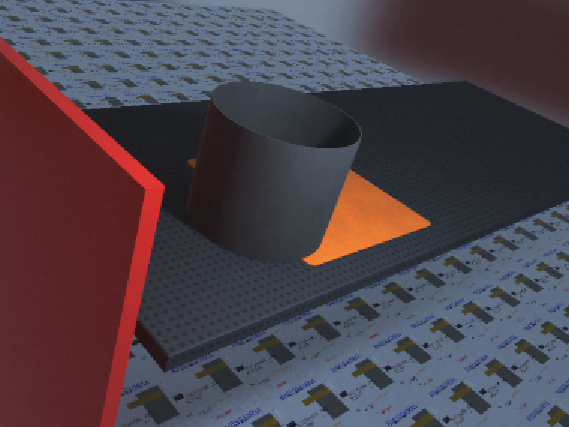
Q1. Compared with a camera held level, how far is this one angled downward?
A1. roughly 29 degrees

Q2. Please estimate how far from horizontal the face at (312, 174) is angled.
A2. roughly 90 degrees

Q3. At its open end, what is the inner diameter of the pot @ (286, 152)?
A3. roughly 9 inches

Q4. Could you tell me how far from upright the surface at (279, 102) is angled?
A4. roughly 0 degrees

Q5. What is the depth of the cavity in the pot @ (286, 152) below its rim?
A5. roughly 7 inches

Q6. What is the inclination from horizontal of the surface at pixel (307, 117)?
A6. roughly 90 degrees

